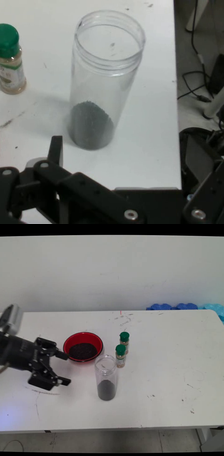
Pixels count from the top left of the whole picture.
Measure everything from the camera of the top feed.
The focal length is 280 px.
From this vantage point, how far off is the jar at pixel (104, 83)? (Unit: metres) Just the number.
0.261

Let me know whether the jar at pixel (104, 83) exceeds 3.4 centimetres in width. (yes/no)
Yes

